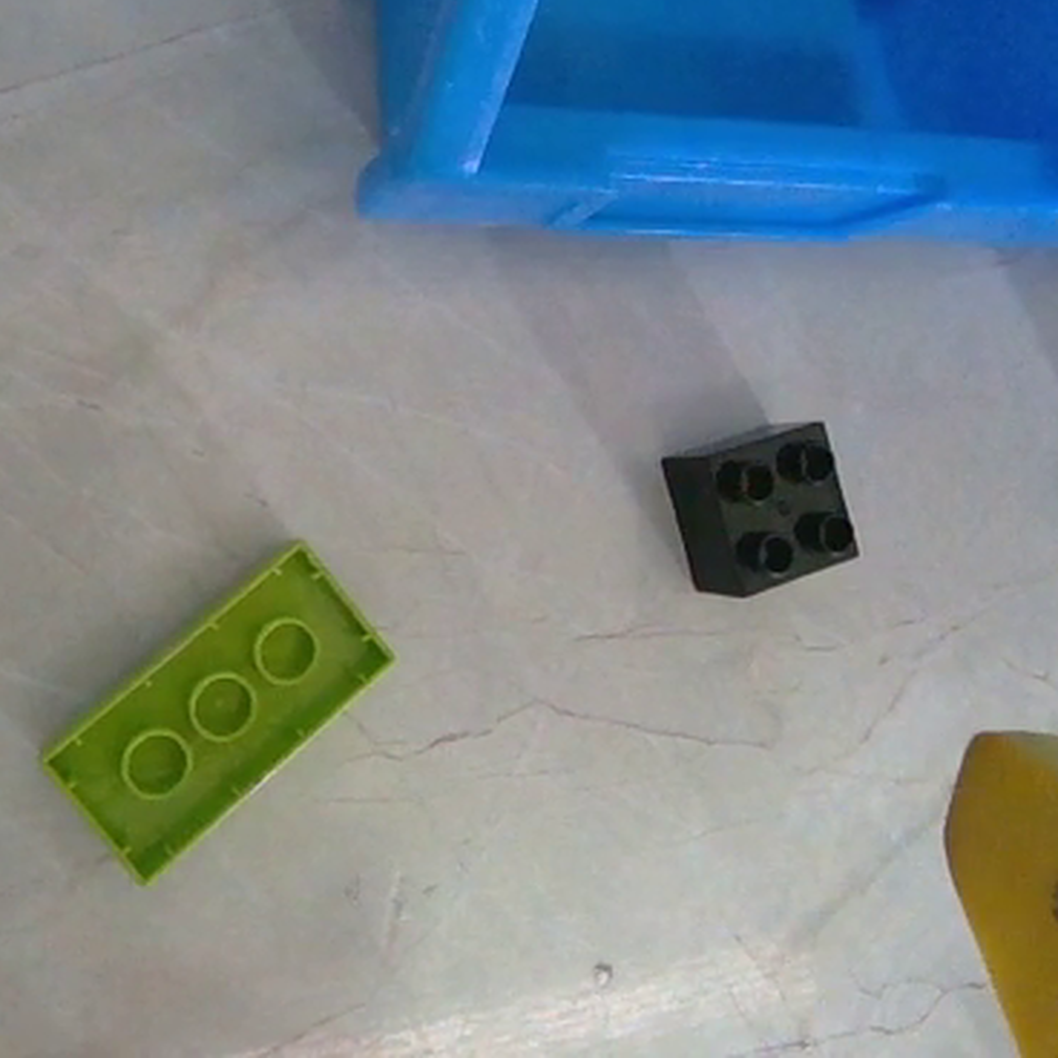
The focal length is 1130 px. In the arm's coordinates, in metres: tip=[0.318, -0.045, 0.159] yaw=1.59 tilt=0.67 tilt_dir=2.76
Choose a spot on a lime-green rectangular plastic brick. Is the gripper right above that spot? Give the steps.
Lime-green rectangular plastic brick: pixel (222, 708)
Spot straight below the gripper: (178, 658)
Gap right in the picture ≈ 0.009 m
Gap up in the picture ≈ -0.010 m
Picture right, in the arm's axes = (cos(yaw), sin(yaw)) = (cos(1.59), sin(1.59)) = (-0.019, 1.000)
Picture up, in the arm's axes = (-sin(yaw), cos(yaw)) = (-1.000, -0.019)
Move = gap right · picture right + gap up · picture up = 0.009 · (-0.019, 1.000) + (-0.010) · (-1.000, -0.019) = (0.010, 0.009) m
New position = tip + move = (0.318, -0.045) + (0.010, 0.009) = (0.328, -0.036) m
Distance to move = √(0.010² + 0.009²) = 0.013 m
Lined up (within 0.02 m)? 0.013 < 0.02, so yes
